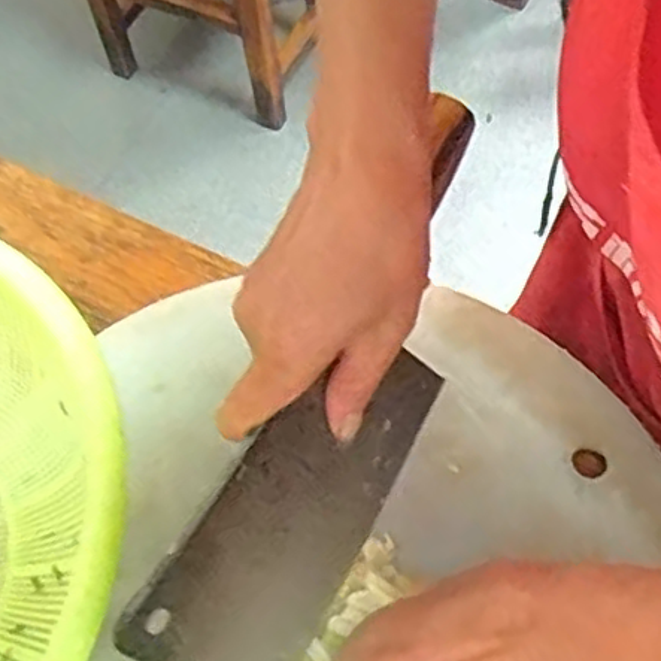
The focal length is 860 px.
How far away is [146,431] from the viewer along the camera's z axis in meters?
0.484

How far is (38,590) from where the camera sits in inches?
17.39

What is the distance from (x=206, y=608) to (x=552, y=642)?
0.132 m

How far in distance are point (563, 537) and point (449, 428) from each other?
82 millimetres

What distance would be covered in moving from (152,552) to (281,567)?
11.8 centimetres

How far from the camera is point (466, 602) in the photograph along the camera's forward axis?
35.5 cm

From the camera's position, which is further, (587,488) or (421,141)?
(587,488)

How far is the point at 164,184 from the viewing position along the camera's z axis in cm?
152.5

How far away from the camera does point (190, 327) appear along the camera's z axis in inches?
20.08

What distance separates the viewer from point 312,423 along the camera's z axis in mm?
353

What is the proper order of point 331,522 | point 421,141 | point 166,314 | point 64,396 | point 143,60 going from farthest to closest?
point 143,60
point 166,314
point 64,396
point 331,522
point 421,141

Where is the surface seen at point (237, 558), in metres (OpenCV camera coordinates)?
(-0.036, 0.089, 0.342)

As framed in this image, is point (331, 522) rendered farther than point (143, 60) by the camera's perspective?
No

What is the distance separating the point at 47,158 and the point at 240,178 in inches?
13.30

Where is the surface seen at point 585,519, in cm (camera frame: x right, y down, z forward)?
(13.5, 10.0, 45.7)

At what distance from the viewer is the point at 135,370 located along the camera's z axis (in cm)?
50.0

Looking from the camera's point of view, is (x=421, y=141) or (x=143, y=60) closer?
(x=421, y=141)

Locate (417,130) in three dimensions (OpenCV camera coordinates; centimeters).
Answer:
(3.1, -7.2, 30.5)

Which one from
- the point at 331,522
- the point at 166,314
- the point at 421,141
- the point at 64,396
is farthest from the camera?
the point at 166,314

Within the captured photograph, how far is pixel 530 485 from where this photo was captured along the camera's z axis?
46.6cm

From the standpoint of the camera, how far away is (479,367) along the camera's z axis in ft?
1.622

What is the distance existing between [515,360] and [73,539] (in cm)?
25.7

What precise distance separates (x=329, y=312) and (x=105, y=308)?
26.7cm
